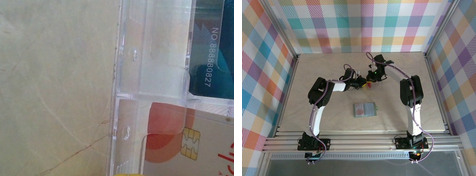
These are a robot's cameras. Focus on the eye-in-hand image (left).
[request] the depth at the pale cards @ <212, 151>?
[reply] 7.5 centimetres
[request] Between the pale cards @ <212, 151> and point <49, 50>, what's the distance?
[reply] 6.5 centimetres
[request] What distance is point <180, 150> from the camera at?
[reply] 8.5 centimetres
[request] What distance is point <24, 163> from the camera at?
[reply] 6.0 centimetres
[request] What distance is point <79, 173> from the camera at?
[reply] 8.0 centimetres
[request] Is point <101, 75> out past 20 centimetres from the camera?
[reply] Nope
